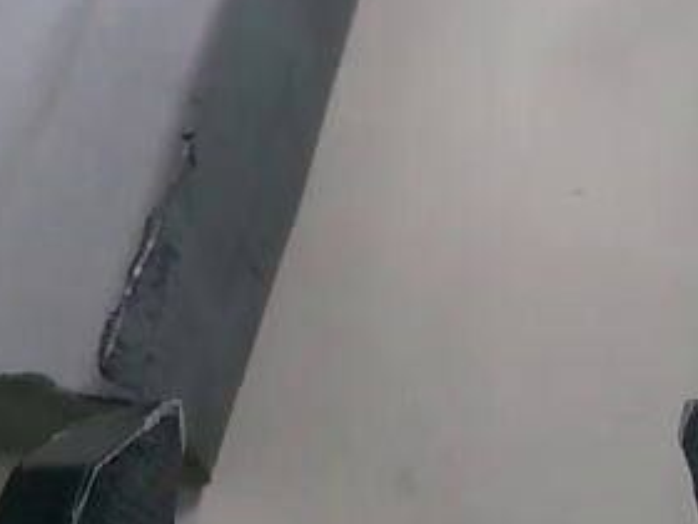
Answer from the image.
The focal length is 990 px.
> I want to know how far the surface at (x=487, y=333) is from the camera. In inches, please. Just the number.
6.7
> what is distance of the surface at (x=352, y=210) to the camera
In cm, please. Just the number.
18.9
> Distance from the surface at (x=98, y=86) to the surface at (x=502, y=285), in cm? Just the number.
10.3
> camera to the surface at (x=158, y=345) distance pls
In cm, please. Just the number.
14.6
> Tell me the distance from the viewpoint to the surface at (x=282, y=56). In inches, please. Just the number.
7.1
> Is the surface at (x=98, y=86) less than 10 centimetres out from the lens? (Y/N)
N.
